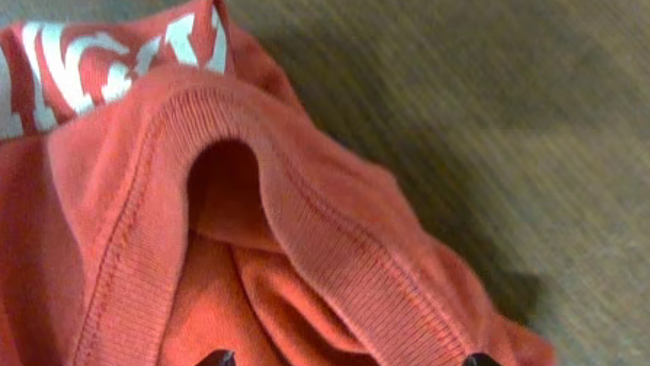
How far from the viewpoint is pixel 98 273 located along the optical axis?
0.12 m

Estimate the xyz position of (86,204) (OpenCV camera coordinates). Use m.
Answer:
(-0.059, 0.005, 0.119)

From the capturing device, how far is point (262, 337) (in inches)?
4.98

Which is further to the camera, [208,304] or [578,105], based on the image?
[578,105]

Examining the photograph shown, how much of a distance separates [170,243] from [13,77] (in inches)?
2.79

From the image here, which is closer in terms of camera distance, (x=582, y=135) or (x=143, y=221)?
(x=143, y=221)

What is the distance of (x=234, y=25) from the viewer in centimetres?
16.1

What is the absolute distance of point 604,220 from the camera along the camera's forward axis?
148mm

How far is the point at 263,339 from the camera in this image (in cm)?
12.7

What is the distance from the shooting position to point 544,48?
151mm

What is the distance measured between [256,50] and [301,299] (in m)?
0.08

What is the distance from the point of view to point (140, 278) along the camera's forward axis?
11.7cm

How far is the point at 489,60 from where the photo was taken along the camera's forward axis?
154mm

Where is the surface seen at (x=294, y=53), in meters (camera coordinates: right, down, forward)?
(-0.010, -0.045, 0.166)

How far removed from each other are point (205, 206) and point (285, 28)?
77 mm

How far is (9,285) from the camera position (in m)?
0.13

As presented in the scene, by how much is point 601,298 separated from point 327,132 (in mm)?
106

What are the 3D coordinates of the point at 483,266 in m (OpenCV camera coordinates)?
(0.053, 0.028, 0.155)

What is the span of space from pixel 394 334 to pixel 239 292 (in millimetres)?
43

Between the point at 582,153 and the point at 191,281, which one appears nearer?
the point at 191,281

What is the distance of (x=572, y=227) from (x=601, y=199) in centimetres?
1.3
